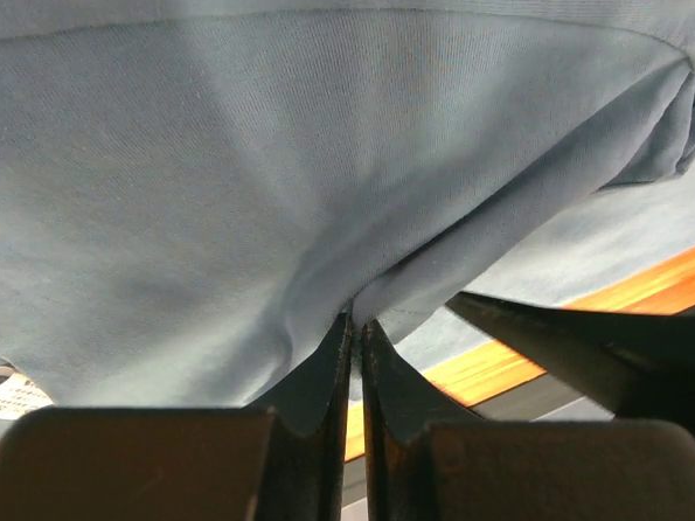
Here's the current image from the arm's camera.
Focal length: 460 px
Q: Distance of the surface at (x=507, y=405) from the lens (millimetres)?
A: ~391 millimetres
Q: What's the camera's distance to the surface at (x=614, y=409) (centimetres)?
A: ~15.1 centimetres
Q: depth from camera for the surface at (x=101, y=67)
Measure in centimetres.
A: ~8.5 centimetres
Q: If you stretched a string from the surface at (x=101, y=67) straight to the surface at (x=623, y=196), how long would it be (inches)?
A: ~7.8 inches
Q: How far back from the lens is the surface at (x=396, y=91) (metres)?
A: ~0.112 metres
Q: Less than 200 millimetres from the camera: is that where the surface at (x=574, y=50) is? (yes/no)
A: yes
